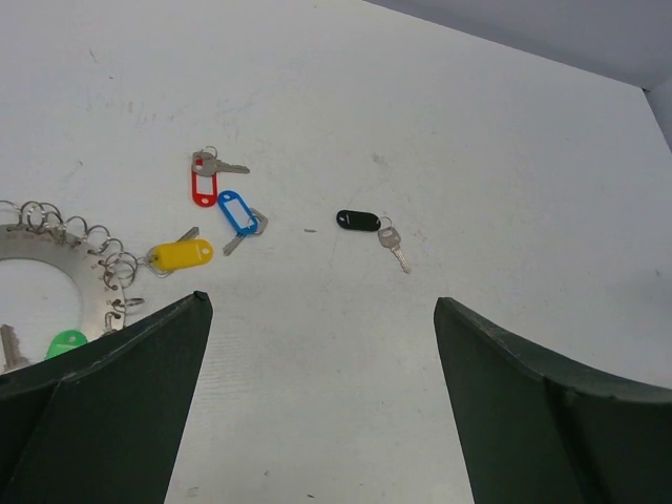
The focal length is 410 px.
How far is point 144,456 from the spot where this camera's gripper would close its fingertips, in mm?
72

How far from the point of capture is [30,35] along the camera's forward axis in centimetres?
35.9

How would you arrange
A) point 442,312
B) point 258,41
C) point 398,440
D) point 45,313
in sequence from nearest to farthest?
point 442,312 < point 45,313 < point 398,440 < point 258,41

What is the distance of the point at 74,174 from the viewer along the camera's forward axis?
1.084 feet

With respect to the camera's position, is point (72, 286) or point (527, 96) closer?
point (72, 286)

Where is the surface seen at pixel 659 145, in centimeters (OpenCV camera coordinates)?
(58.1, -19.8, 72.7)

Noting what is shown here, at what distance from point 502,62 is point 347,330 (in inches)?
20.13

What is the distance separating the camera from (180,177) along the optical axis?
364 millimetres

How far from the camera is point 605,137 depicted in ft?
2.188

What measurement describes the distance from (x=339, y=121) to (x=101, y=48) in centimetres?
24.1

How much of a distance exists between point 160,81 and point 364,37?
272 millimetres

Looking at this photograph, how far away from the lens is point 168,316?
117mm

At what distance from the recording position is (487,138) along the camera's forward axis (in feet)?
1.797

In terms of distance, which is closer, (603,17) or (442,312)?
(442,312)

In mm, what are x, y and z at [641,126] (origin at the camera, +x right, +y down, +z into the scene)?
(546, -231, 724)

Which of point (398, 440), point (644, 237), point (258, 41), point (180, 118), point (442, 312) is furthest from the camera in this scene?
point (644, 237)

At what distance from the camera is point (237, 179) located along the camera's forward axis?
0.385 metres

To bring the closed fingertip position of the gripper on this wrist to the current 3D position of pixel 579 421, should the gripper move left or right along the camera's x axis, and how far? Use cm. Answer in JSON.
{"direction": "right", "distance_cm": 4.1}

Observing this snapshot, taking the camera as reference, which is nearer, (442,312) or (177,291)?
(442,312)

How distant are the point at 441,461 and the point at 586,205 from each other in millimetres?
423

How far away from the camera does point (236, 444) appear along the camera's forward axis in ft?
1.003

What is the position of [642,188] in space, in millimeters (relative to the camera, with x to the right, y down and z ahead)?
(492, -109, 650)

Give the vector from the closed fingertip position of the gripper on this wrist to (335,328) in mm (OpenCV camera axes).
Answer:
(7, 46, 219)

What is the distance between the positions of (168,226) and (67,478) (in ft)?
0.961

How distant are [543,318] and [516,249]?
3.37 inches

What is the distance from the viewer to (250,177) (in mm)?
391

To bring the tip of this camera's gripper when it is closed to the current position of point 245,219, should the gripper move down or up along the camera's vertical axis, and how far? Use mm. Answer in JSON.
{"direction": "up", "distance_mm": 50}
